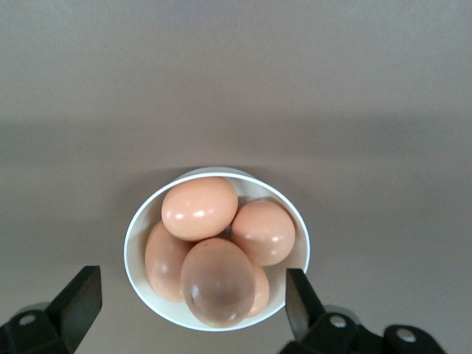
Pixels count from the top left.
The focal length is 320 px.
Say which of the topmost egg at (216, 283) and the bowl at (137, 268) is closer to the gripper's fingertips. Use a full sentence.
Looking at the topmost egg at (216, 283) and the bowl at (137, 268), the one closer to the robot's fingers is the topmost egg.

